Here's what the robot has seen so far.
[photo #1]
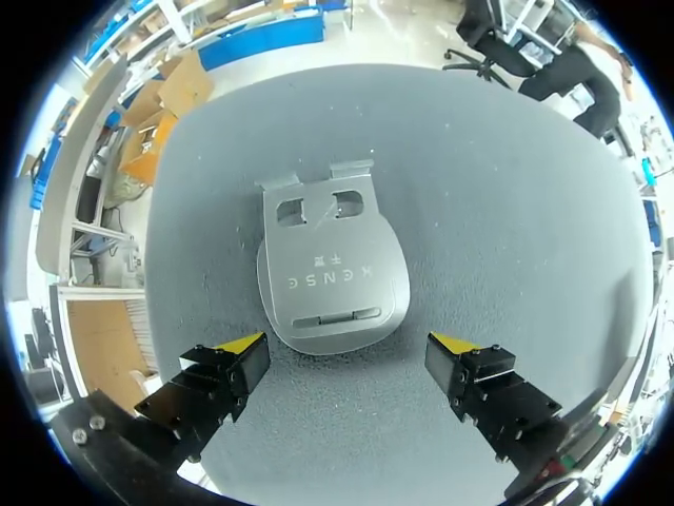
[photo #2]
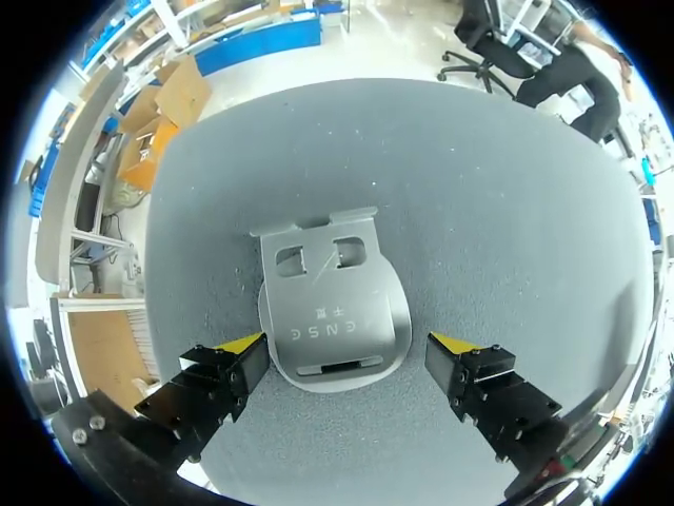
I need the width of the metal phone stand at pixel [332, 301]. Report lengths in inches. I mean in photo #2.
3.4 inches
